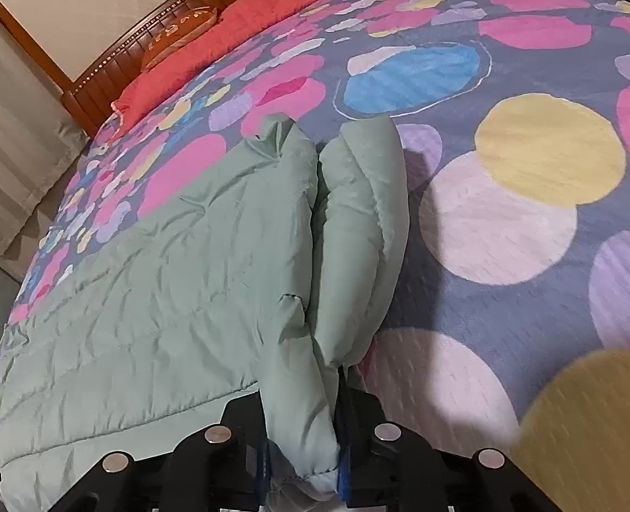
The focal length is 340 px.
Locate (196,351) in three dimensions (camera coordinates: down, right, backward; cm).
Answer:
(5.2, -6.5, -17.2)

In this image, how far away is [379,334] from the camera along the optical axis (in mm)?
155

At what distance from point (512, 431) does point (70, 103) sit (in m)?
2.006

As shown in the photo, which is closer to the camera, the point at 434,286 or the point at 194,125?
the point at 434,286

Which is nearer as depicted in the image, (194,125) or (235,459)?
(235,459)

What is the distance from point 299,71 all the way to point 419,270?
38.3 cm

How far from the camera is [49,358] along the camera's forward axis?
0.793 feet

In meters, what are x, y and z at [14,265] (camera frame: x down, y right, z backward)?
(0.011, -2.215, -1.771)

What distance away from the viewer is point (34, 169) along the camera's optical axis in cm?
139.8

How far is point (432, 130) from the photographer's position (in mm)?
219

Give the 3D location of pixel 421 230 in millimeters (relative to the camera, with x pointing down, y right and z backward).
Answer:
(-15, 58, -177)

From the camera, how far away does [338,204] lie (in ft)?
0.479

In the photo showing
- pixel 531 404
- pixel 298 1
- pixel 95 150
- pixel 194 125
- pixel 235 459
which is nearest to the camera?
pixel 235 459

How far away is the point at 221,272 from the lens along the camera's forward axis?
0.200m

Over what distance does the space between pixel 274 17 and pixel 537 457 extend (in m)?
1.278

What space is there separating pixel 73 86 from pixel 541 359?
79.00 inches

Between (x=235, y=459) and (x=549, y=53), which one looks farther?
(x=549, y=53)

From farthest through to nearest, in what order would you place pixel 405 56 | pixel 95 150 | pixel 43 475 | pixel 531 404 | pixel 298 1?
1. pixel 95 150
2. pixel 298 1
3. pixel 405 56
4. pixel 43 475
5. pixel 531 404

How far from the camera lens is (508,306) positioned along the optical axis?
5.10 inches

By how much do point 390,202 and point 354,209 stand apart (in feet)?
0.052

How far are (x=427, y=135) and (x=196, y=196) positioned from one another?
18.4cm

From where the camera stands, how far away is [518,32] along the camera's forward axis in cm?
25.2

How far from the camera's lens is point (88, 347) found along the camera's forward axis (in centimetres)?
22.2
